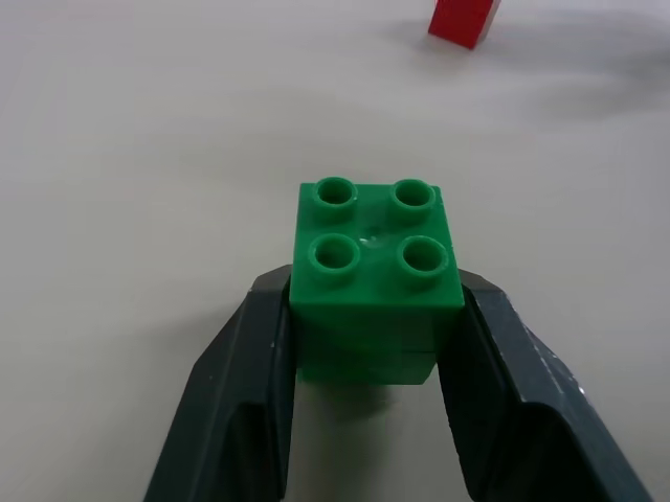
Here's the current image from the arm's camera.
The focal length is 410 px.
Q1. The green cube — real length? In centimetres, please. No need to be exact.
A1. About 5 centimetres, I think.

Q2. Wider than 5 centimetres? I mean the green cube. Yes or no?
A2. No.

Q3. Let me know the depth of the green cube. In centimetres, please. No need to be exact.
A3. Looks like 7 centimetres.

